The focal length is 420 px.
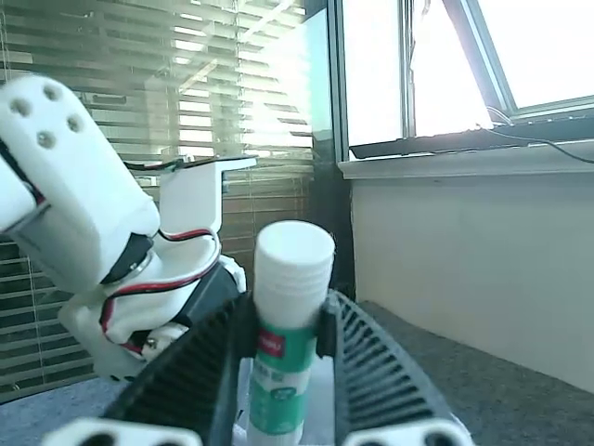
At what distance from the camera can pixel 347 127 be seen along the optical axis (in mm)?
789

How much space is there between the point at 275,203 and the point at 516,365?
1.474 feet

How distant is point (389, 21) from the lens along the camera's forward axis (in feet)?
2.724

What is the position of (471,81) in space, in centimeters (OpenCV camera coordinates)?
(33.7, -29.3, 86.7)

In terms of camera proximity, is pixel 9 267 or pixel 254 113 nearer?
pixel 9 267

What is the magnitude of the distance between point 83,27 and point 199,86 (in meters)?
0.177

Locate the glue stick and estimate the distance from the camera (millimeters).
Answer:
(285, 326), 115 millimeters

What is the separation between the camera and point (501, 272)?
52.3cm

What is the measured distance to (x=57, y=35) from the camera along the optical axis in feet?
1.915

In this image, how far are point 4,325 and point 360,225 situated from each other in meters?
0.554

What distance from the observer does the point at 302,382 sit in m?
0.127

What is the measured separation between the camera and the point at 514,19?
800mm

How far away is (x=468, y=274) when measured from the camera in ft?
1.853

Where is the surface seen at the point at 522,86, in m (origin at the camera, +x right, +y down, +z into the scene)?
(0.422, -0.268, 0.826)

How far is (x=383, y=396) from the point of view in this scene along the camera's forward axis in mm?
85

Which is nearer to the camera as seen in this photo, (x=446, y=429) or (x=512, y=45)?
(x=446, y=429)

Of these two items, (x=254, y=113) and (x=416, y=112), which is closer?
(x=254, y=113)

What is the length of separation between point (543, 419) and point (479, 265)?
19.4 cm
